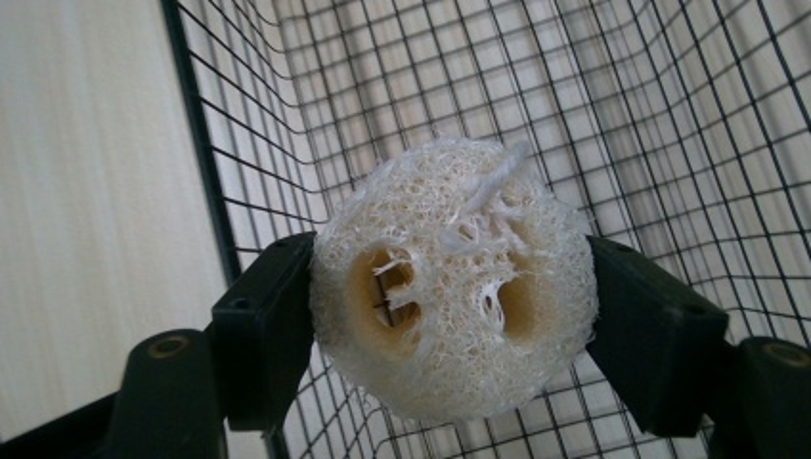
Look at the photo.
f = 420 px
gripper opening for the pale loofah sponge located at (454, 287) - 5 centimetres
